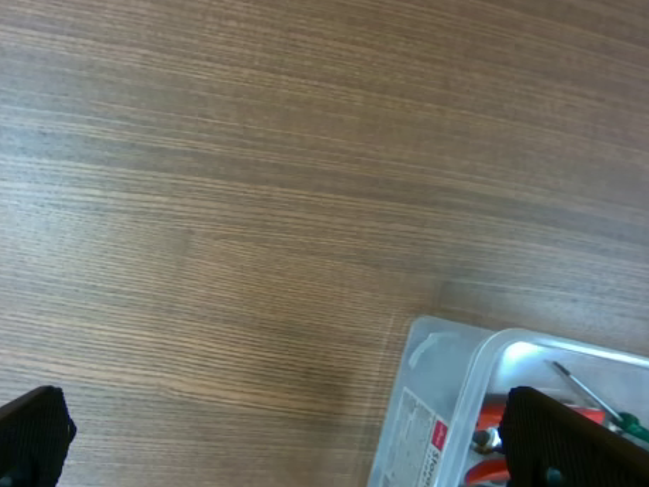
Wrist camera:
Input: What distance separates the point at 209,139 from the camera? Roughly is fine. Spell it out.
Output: two hundred sixty-nine millimetres
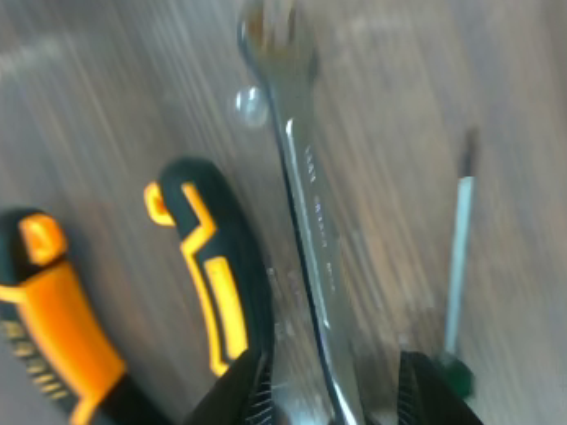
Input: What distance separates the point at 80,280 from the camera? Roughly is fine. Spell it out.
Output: one hundred sixty-five millimetres
